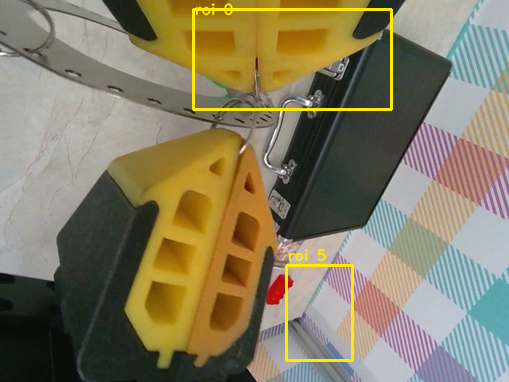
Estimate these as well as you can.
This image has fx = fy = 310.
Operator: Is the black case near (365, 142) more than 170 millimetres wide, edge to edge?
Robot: yes
